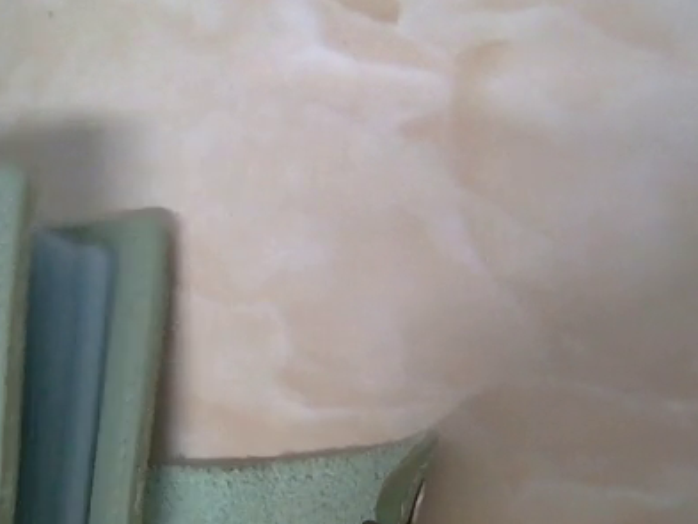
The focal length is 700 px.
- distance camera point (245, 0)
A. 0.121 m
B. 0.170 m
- A
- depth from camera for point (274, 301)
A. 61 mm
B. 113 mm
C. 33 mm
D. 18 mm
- B
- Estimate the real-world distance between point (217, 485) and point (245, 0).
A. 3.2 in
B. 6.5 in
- A
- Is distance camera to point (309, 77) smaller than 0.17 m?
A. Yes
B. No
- A
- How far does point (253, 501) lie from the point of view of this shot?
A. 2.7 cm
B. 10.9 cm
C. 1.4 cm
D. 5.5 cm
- B
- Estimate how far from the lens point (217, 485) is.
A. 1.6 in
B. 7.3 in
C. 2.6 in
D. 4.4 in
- D
